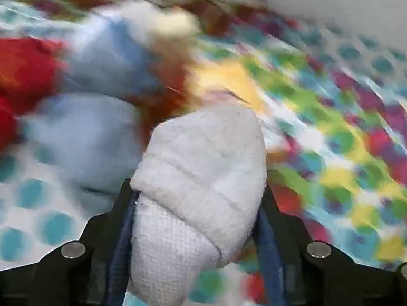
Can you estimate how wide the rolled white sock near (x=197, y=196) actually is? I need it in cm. 4.0 cm
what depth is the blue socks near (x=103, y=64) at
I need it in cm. 21.9 cm
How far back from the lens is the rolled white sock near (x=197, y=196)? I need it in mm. 93 mm
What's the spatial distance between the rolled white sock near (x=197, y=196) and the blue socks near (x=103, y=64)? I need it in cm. 15.3 cm
